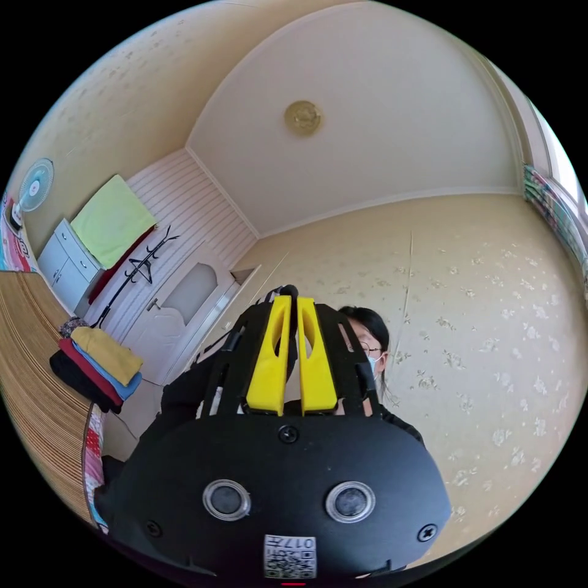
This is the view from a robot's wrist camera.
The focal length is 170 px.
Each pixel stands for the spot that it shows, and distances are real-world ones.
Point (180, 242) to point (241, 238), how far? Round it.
1.1 m
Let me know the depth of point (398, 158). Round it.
1.1 m
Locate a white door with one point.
(177, 312)
